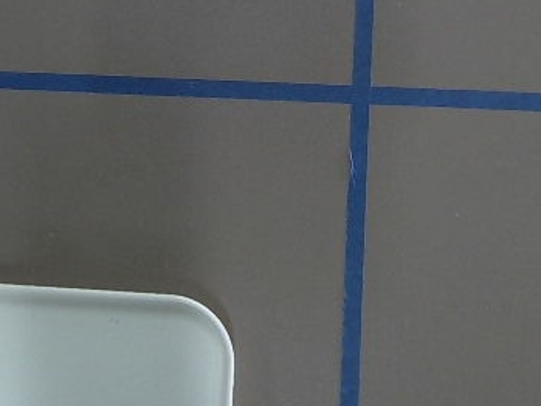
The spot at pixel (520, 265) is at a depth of 39.9 centimeters.
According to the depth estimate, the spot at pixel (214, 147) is 39.1 centimeters from the camera.
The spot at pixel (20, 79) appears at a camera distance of 38.5 centimeters.
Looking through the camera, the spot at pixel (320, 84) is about 39.2 centimeters away.
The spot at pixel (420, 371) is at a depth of 39.8 centimeters.
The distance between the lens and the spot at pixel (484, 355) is 39.9 centimeters.
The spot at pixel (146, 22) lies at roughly 38.7 centimeters from the camera.
